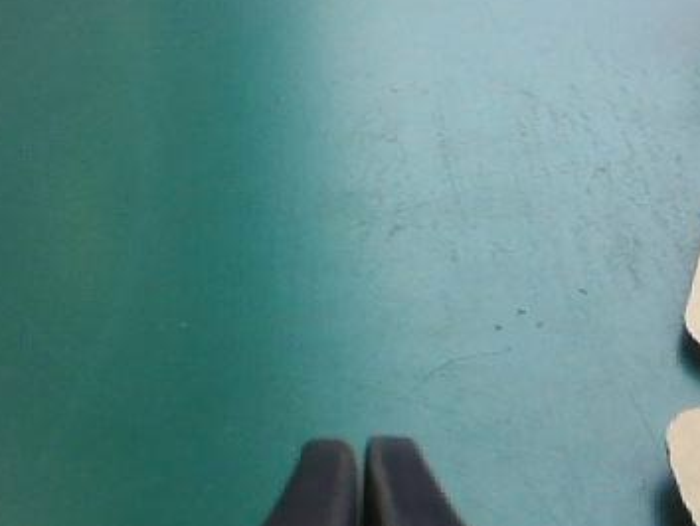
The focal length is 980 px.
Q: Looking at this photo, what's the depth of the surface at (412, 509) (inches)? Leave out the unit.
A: 3.8
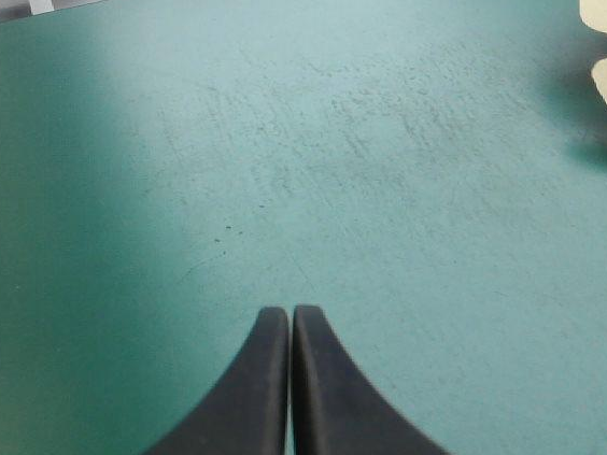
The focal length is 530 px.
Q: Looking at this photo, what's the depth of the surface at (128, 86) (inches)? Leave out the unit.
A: 19.9
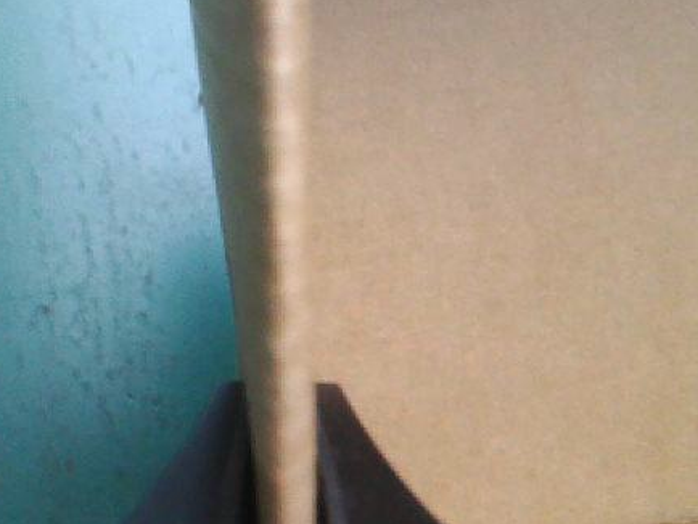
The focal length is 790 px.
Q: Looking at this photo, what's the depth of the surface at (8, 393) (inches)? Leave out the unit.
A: 11.4
